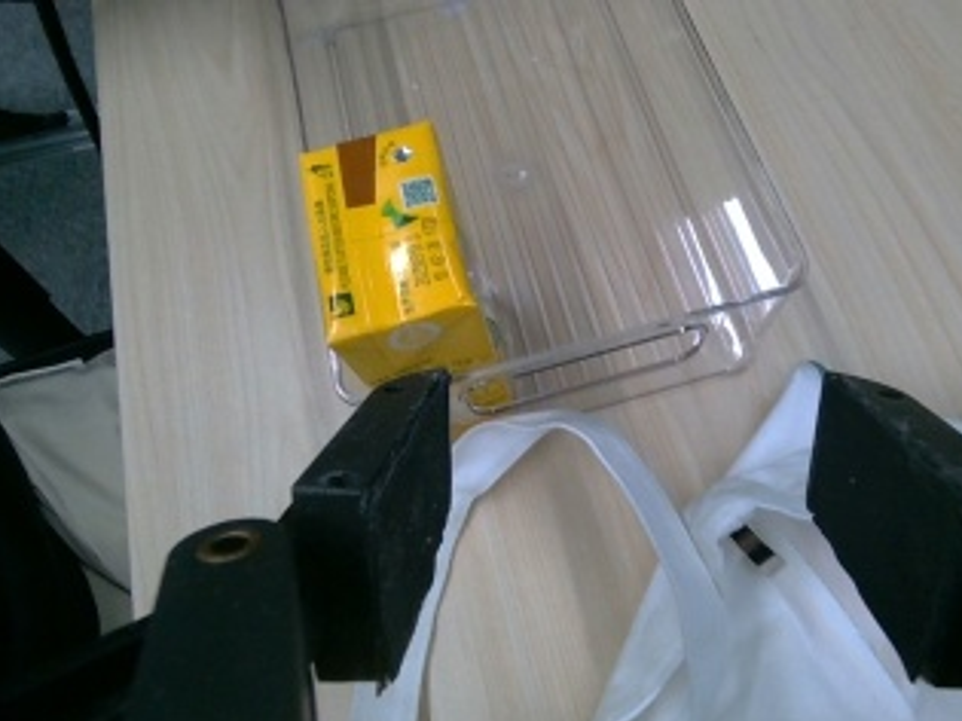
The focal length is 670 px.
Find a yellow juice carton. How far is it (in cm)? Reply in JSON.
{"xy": [398, 303], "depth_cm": 17.4}
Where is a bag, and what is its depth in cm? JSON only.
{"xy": [758, 652], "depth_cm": 22.4}
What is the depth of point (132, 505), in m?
0.273
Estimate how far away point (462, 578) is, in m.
0.258
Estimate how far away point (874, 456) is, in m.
0.084
